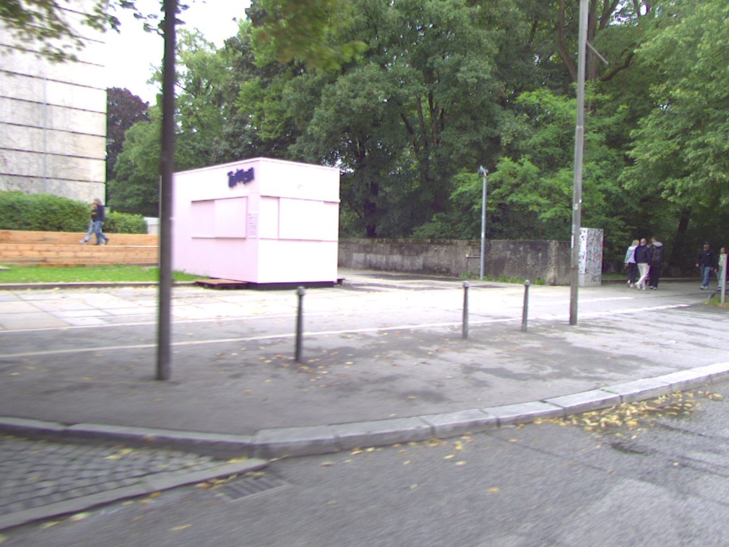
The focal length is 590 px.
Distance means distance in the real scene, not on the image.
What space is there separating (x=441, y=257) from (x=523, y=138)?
546 cm

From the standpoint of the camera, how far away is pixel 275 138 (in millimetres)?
35784

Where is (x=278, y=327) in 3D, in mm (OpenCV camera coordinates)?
(-1292, 787, 8806)

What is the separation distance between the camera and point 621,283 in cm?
2167

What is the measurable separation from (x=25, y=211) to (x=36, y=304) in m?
12.9

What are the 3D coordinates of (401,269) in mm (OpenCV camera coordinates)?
(1607, -154, 25571)

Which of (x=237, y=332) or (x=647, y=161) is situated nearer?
(x=237, y=332)

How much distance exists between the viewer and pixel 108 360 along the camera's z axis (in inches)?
250

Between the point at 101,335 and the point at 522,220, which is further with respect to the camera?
the point at 522,220

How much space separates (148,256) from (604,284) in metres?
16.6

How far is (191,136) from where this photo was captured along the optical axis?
174 ft

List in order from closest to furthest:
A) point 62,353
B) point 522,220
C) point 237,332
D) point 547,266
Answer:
point 62,353, point 237,332, point 547,266, point 522,220

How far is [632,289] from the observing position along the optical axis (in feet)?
64.4

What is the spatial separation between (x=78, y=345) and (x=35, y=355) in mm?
615

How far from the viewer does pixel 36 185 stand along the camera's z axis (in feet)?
87.1

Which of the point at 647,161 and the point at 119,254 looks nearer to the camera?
the point at 647,161

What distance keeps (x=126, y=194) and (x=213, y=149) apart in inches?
1706

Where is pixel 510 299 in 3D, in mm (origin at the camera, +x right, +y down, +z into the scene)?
(3642, 626, 14712)

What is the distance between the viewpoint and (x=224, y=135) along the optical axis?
33.2 m

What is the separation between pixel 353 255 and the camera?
91.9 ft

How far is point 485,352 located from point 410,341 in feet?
3.50

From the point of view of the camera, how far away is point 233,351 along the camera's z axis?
7.10 meters

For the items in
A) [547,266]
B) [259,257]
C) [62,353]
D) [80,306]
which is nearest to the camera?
[62,353]
